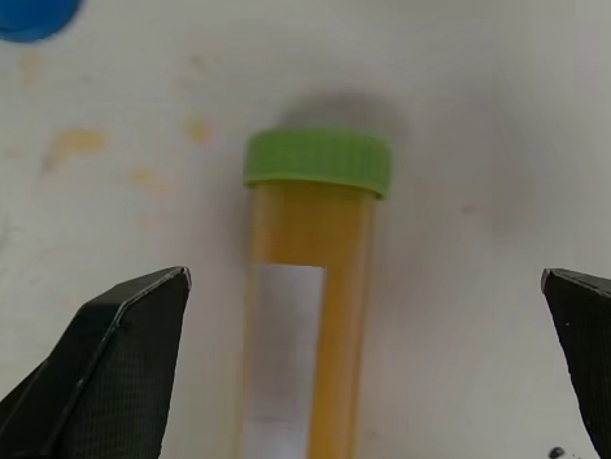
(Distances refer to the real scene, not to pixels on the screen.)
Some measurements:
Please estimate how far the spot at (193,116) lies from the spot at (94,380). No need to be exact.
10 centimeters
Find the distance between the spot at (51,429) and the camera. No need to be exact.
6 centimeters
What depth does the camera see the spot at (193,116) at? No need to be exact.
15 centimeters
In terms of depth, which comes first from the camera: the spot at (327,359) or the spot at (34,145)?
the spot at (327,359)
